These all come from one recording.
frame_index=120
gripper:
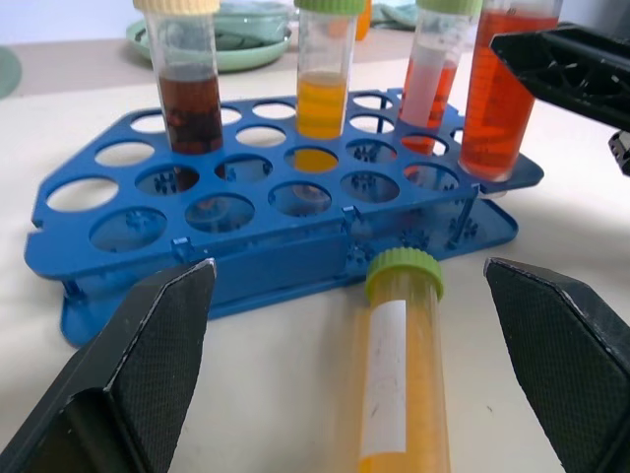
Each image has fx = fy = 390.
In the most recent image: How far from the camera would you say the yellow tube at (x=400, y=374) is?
It's roughly 13.0 cm from the lens.

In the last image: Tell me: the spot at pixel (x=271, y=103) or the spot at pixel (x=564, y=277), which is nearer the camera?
The spot at pixel (x=564, y=277) is closer to the camera.

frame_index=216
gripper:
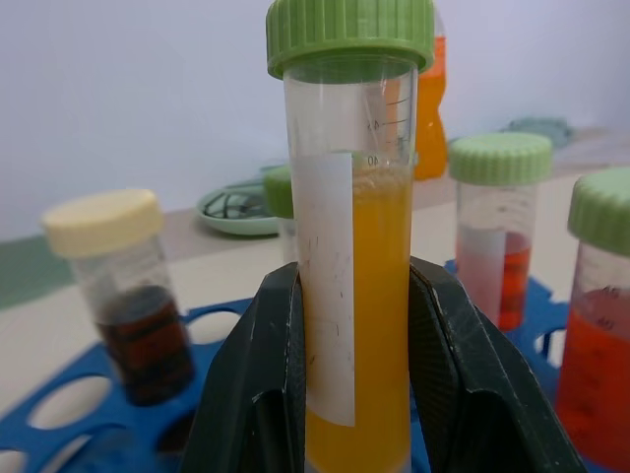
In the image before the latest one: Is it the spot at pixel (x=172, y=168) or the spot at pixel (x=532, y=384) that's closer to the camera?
That's the spot at pixel (x=532, y=384).

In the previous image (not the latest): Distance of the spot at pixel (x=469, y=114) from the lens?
20.1 cm.

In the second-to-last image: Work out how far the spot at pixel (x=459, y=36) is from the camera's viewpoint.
Roughly 21.1 cm from the viewpoint.

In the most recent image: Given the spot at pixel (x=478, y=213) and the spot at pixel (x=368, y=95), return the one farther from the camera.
It would be the spot at pixel (x=478, y=213).

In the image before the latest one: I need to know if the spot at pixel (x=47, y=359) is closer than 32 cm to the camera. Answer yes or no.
yes

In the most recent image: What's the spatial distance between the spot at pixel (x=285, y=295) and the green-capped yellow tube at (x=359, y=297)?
Best guess: 1.5 cm.

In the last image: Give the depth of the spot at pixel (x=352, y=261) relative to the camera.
Around 8.1 cm.

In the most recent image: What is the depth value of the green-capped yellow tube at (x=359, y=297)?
Roughly 8.2 cm from the viewpoint.

